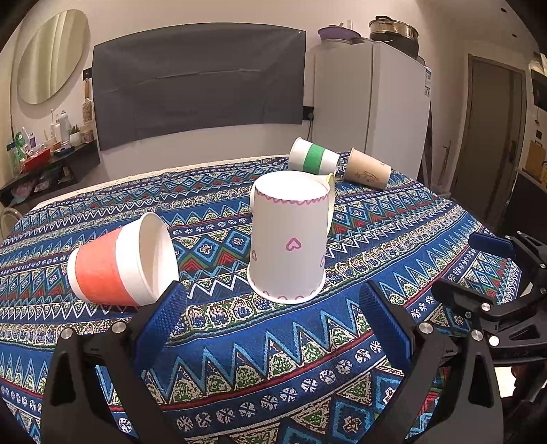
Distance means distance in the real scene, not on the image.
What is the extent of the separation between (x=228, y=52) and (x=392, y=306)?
119.0cm

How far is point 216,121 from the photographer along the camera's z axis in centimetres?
99.5

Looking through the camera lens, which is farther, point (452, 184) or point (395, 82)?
point (452, 184)

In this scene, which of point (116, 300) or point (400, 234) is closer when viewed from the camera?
point (116, 300)

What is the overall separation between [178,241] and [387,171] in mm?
368

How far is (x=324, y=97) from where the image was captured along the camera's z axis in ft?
3.364

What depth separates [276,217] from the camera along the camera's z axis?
5.37 inches

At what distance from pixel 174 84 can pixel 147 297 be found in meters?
1.074

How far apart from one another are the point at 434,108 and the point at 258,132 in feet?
5.530

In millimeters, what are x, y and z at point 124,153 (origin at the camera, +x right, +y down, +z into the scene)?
(-779, -358, 881)

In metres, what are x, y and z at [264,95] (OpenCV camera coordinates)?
(-0.047, -0.677, 1.010)

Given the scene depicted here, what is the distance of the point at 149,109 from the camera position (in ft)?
2.698

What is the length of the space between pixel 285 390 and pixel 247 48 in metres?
1.247

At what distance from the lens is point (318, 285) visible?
17.7 centimetres

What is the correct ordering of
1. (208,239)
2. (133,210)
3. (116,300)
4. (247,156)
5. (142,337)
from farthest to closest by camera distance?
(247,156), (133,210), (208,239), (116,300), (142,337)

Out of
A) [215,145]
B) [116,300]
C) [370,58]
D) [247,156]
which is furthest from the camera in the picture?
[247,156]

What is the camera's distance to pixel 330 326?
0.150m

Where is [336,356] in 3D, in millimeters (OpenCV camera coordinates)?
(45, 96, 127)

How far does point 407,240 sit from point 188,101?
107.5cm

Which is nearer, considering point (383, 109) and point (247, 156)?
point (383, 109)

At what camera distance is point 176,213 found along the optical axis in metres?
0.285

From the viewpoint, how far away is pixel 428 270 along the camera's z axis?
19.8 centimetres

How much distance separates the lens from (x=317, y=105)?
1.106 m
